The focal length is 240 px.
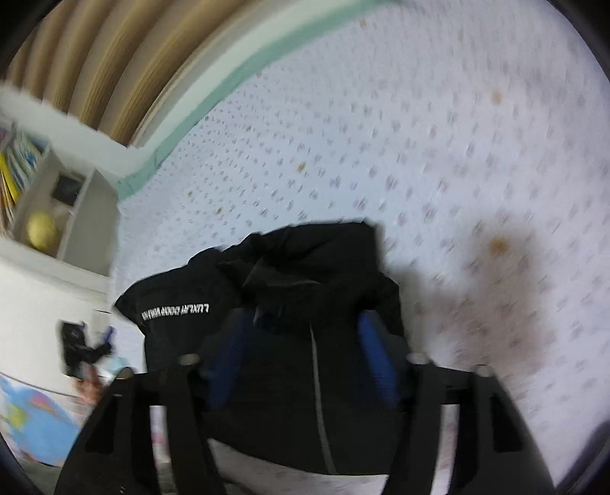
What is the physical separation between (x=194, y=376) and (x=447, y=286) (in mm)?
235

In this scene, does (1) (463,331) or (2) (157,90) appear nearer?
(1) (463,331)

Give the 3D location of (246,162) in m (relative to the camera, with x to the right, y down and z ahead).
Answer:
(-0.125, -0.209, 0.488)

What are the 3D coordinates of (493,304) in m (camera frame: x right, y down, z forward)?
(0.190, 0.049, 0.172)

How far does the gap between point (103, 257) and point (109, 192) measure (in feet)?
1.507

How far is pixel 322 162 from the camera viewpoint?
1.180ft

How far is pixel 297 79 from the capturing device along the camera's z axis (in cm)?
47.4

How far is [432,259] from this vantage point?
0.741 ft

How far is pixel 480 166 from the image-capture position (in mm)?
205

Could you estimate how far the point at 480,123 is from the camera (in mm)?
209

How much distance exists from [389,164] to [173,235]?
0.596 m

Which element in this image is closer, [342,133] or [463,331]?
[463,331]

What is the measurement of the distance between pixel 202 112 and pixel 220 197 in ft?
1.668

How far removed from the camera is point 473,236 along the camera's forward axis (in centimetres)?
20.0

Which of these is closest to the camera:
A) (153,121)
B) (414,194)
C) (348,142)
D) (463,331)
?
(463,331)

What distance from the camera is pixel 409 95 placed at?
28.6cm

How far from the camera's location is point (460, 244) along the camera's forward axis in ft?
0.683

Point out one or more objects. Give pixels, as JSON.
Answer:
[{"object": "yellow ball", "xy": [41, 230]}]
